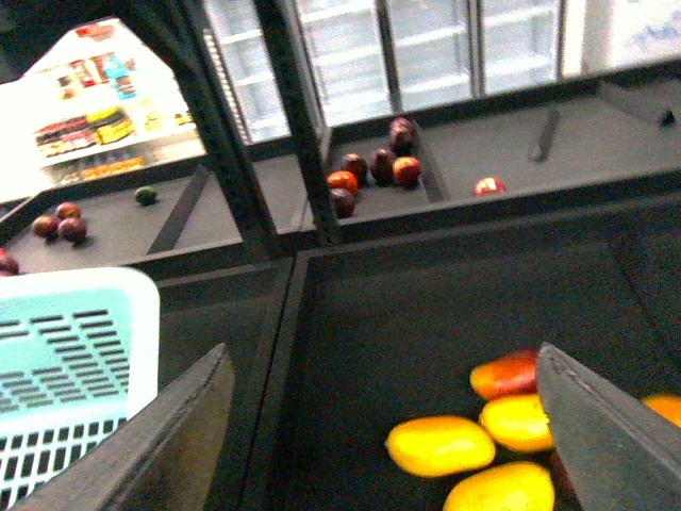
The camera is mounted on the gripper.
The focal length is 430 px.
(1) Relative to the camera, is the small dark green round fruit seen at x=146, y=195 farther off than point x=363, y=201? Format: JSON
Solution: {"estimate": true}
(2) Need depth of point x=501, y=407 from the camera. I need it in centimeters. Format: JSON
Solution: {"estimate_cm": 50.4}
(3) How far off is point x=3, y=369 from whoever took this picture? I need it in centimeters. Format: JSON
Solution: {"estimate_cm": 35.8}
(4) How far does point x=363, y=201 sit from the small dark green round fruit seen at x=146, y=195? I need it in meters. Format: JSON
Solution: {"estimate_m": 0.822}
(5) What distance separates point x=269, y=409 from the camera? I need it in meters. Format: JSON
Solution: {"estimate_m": 0.562}
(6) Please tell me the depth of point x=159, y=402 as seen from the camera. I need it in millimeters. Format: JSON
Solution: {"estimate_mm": 74}
